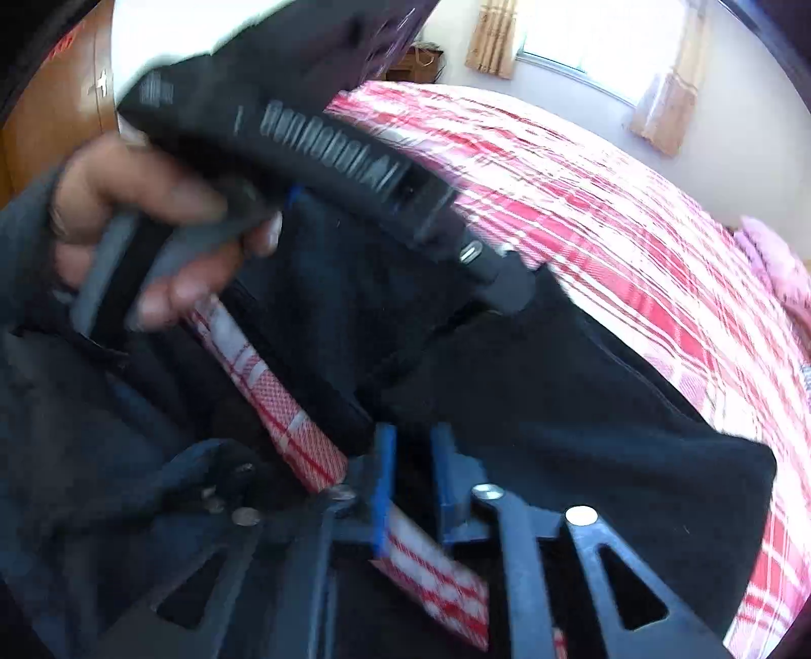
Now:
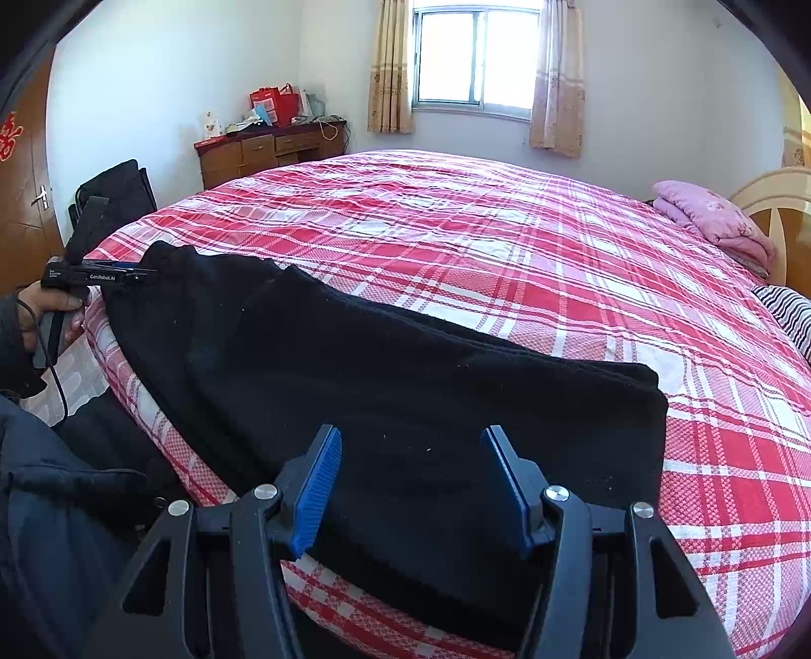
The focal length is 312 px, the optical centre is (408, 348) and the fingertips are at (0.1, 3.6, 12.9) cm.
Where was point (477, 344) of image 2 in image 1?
[640, 376]
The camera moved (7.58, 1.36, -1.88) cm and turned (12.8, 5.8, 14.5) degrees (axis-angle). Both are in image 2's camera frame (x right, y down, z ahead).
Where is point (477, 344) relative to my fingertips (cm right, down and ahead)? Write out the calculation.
Match in image 1: (640, 376)
Lens distortion: too large to triangulate
Depth ≈ 17.0 cm
Right of the camera = (x − centre x) × depth / focal length = (477 − 408) × 17.0 / 312 = 3.8 cm
Down from the camera = (y − centre y) × depth / focal length = (344 − 348) × 17.0 / 312 = -0.2 cm
From the fingertips = (right, down, depth) − fingertips = (3.8, -0.2, 17.0) − (0.1, 3.6, 12.9) = (3.7, -3.8, 4.1) cm
Between the fingers? no
